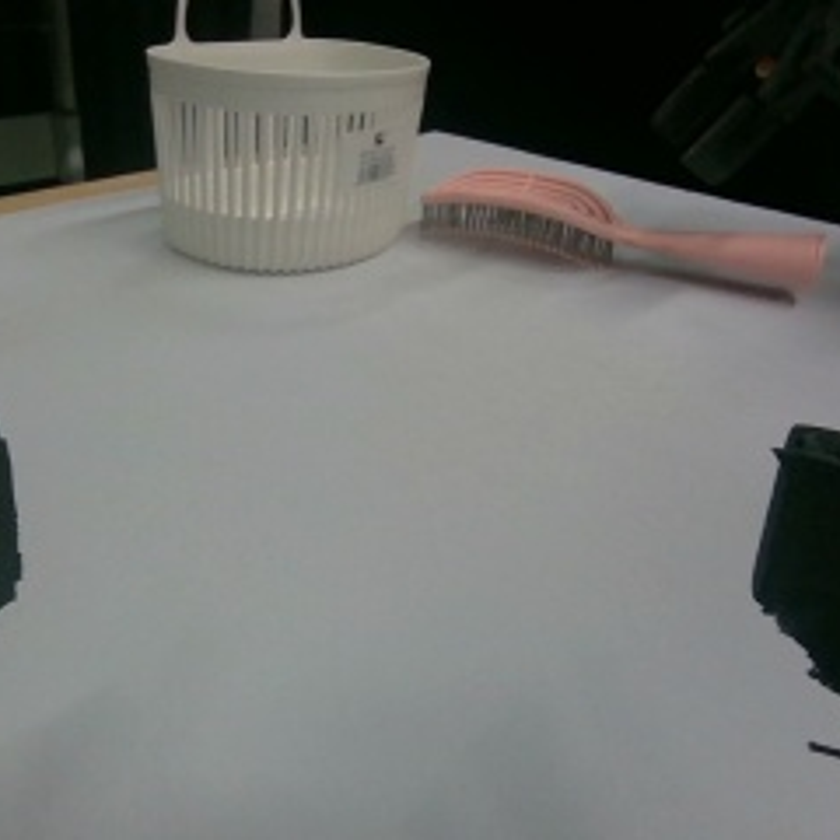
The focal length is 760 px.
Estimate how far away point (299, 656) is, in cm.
19.5
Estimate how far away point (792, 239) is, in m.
0.418
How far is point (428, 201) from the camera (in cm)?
47.7
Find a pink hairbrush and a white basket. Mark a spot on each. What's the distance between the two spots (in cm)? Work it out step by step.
Pink hairbrush: at (537, 211), depth ≈ 44.9 cm
White basket: at (281, 113), depth ≈ 36.0 cm
Gap in the image plane ≈ 14.9 cm
Depth gap = 44.9 − 36.0 = 8.9 cm
Total distance = √(gap in the image plane² + depth gap²) = √(14.9² + 8.9²) = 17.4 cm
